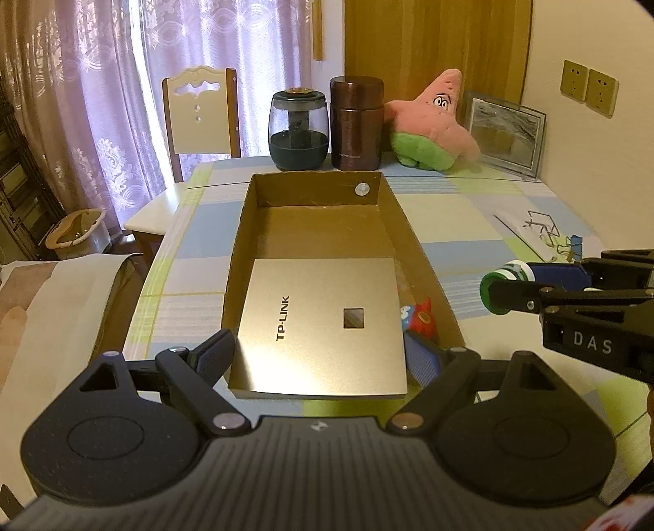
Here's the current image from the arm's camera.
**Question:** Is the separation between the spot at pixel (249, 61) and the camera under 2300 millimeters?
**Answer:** Yes.

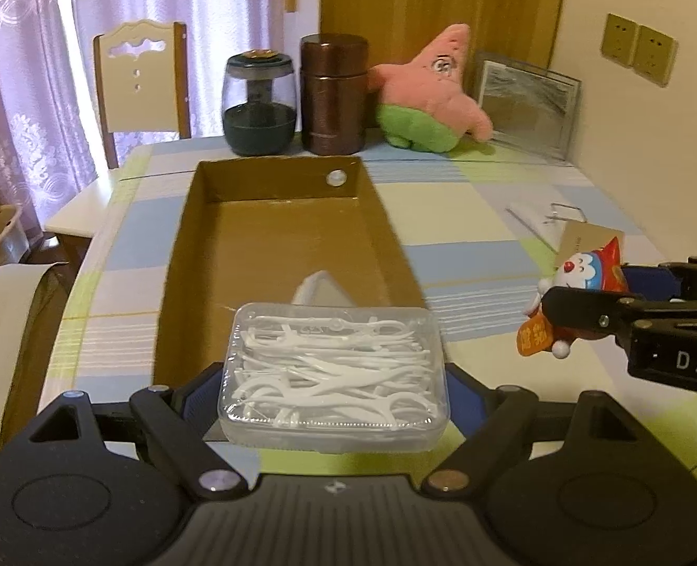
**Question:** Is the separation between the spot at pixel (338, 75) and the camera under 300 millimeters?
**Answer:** No.

